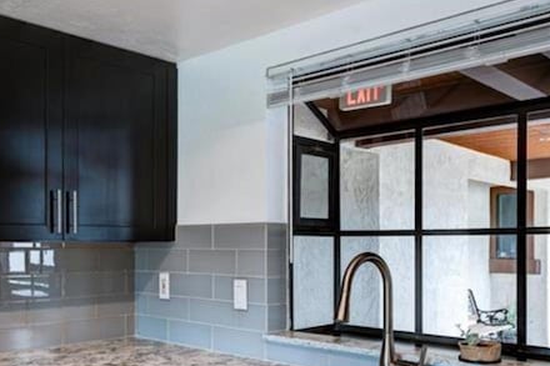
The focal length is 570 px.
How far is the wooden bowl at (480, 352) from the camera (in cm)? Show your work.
Endpoints: (459, 352), (501, 352)
Actual span ~ 12.4 cm
Apparent span = 501 - 459 = 42 px
Depth = focal length * actual span / apparent span = 570 * 12.4 / 42 = 168.3 cm
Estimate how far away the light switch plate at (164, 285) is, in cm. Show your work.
Endpoints: (164, 271), (164, 299)
Actual span ~ 12.6 cm
Apparent span = 299 - 271 = 28 px
Depth = focal length * actual span / apparent span = 570 * 12.6 / 28 = 256.5 cm
